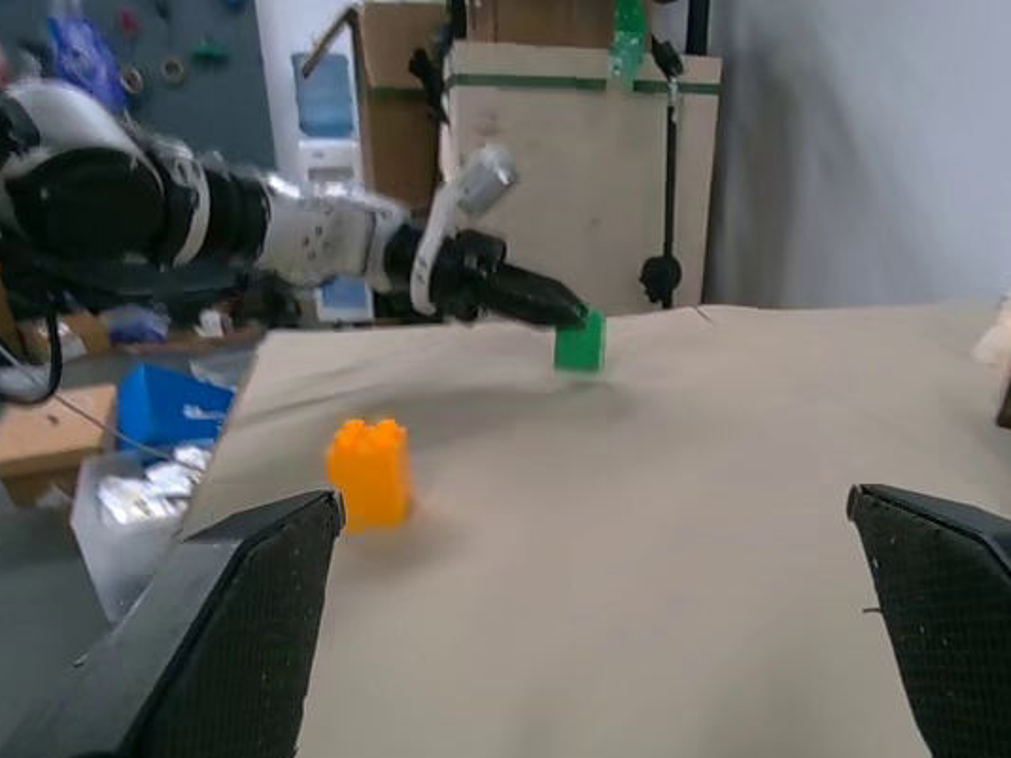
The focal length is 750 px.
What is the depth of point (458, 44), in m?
0.987
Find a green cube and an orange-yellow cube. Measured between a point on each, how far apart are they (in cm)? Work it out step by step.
Green cube: at (579, 344), depth ≈ 52.8 cm
Orange-yellow cube: at (369, 454), depth ≈ 32.7 cm
Offset across the image ≈ 12.2 cm
Depth offset = 52.8 − 32.7 = 20.1 cm
Total distance = √(offset across the image² + depth offset²) = √(12.2² + 20.1²) = 23.5 cm
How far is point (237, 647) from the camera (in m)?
0.070
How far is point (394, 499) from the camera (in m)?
0.337
